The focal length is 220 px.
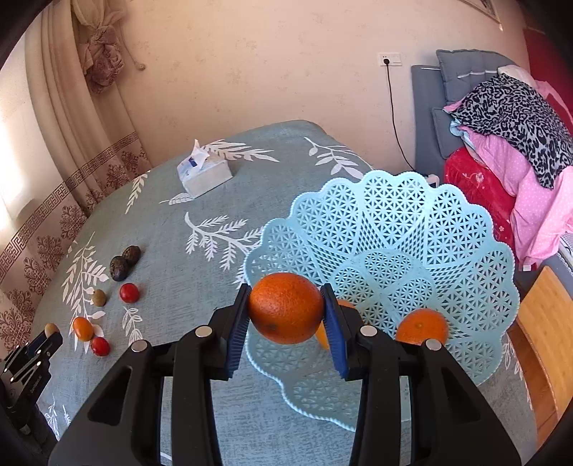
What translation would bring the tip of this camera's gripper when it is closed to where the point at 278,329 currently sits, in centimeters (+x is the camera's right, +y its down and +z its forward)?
(-0.4, 0.8, -3.3)

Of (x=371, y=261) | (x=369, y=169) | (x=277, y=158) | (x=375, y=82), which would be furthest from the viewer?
(x=375, y=82)

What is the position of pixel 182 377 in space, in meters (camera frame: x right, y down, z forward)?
(-0.030, 0.042, 0.051)

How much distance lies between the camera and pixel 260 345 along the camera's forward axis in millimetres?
137

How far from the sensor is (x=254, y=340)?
13.7cm

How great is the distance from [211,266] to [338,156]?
285mm

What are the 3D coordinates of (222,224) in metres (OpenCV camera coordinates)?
(-0.090, -0.015, 0.317)

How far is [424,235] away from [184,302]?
10.54 inches

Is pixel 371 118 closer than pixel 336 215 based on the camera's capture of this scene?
No

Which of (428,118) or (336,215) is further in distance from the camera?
(428,118)

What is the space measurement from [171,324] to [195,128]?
1132 mm

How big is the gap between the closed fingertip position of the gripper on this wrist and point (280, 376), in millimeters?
54

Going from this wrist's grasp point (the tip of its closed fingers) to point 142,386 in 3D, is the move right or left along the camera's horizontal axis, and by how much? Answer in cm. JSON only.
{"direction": "left", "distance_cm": 4.4}

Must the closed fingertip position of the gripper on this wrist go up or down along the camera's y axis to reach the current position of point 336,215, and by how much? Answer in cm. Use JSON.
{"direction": "up", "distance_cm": 5.7}

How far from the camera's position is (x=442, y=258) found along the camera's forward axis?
16.4 cm

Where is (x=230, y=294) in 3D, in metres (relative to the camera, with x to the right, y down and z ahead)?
(-0.056, 0.063, 0.224)

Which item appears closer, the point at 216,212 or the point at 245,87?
the point at 216,212

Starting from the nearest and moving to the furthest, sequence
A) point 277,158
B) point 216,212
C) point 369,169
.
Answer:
1. point 369,169
2. point 216,212
3. point 277,158

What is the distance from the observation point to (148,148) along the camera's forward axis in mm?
1035

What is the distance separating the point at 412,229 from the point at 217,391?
23.5 cm

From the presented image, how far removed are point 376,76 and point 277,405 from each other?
1483 millimetres

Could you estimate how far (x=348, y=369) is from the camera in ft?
0.20

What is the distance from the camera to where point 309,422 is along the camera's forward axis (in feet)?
0.38

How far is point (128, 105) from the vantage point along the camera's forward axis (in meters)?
0.84

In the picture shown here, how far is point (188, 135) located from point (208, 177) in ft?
2.90

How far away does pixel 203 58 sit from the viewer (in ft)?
2.64

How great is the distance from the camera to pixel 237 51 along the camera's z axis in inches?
32.15
